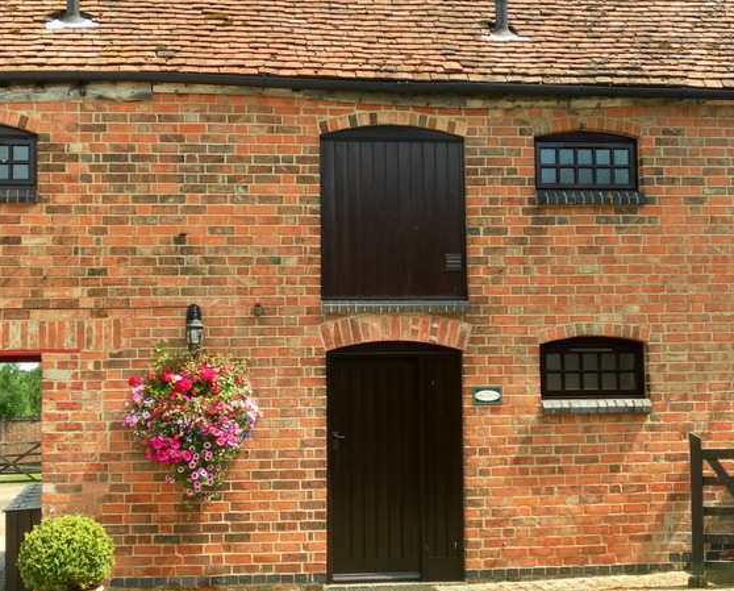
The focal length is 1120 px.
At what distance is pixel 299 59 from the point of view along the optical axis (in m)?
11.2

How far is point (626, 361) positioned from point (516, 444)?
150 centimetres

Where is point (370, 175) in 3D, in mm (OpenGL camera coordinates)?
(33, 1212, -11319)

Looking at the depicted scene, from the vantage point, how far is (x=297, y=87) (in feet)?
36.5

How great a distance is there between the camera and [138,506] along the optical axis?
1069cm

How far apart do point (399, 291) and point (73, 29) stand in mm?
4274

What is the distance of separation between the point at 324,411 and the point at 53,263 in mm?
2989

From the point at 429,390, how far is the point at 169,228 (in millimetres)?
3056

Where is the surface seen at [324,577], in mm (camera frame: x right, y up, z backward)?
(-416, -2738, -10908)

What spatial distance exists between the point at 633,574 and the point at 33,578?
5.82 m

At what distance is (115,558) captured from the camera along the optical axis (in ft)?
34.4

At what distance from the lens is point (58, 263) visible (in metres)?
10.8

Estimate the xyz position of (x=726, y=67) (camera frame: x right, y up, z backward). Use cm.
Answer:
(381, 241, -1181)

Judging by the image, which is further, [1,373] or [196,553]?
[1,373]

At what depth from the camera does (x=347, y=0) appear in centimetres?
1240

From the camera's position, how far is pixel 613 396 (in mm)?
11494

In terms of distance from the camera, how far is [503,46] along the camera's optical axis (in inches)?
467

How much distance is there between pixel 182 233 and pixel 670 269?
4.99 m

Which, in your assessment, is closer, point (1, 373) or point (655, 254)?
point (655, 254)

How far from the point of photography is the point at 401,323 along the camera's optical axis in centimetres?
1111

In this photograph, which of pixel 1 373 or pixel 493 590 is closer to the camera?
pixel 493 590
